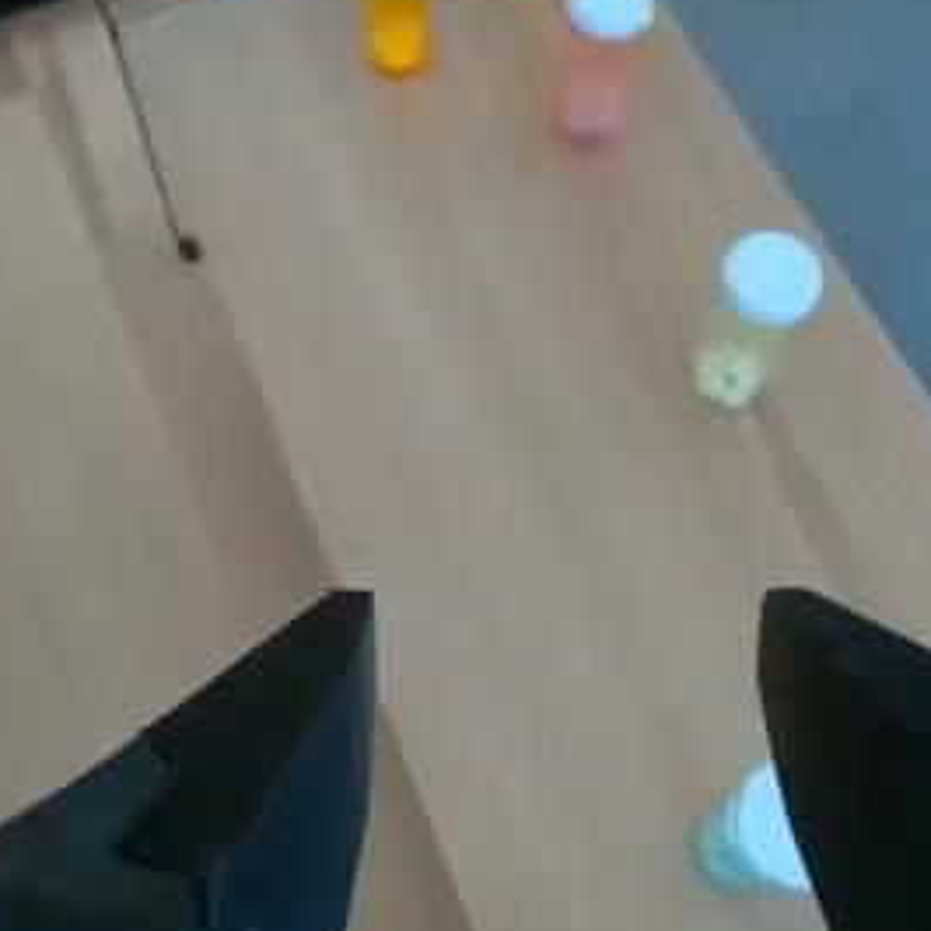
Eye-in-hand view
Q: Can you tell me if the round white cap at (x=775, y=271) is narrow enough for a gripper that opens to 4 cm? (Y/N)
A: Y
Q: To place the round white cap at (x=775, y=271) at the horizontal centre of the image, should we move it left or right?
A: left
